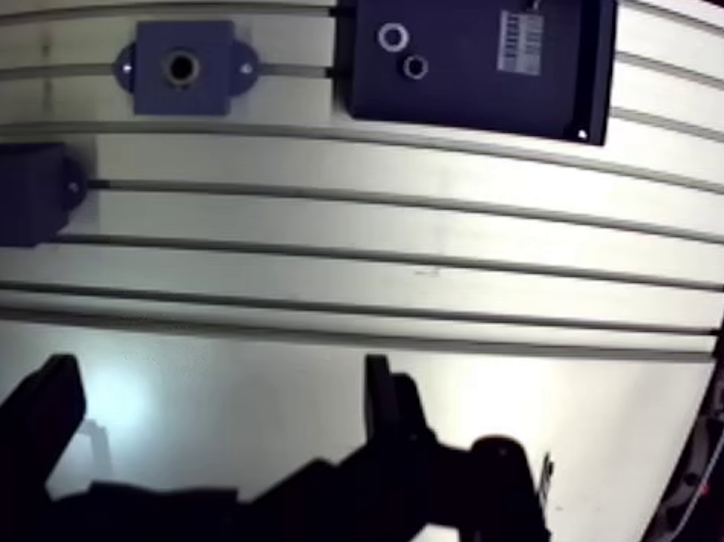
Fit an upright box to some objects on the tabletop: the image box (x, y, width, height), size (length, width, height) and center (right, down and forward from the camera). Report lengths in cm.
1. blue mounting block: [113, 21, 146, 95], [11.5, 7.1, 3.0], [-13.8, -16.1, 42.7] cm

